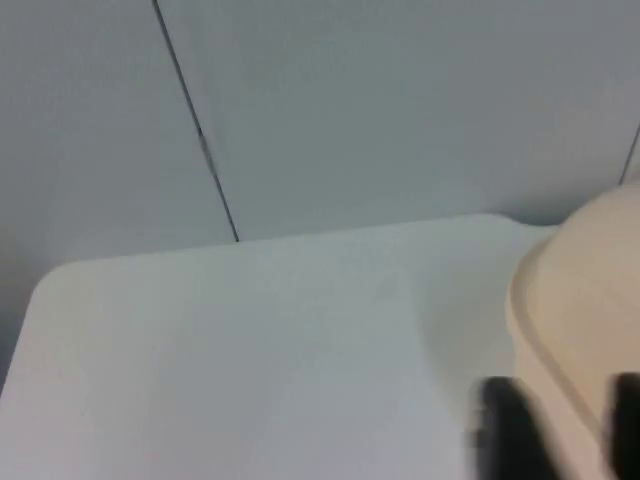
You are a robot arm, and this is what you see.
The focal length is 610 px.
Q: Give the depth of the wall at (400, 100) relative to the camera. Measure in mm. Number only.
A: 516
Q: distance camera the spot at (420, 50)
Measure in mm. Number only.
A: 479
Q: what depth is the spot at (521, 172) at
Measure in mm. Number only.
A: 599
Q: If you measured from the camera, would the spot at (287, 127) or the spot at (226, 286) be closer?
A: spot at (287, 127)
Q: quick q: the spot at (268, 178) under 800 millimetres from the cam?
A: Yes
Q: From where this photo was taken, how far away is the spot at (70, 361)? Measure in mm. Number only.
A: 578
Q: what is distance of the spot at (615, 74) to the camera
Measure in mm. Number only.
A: 515
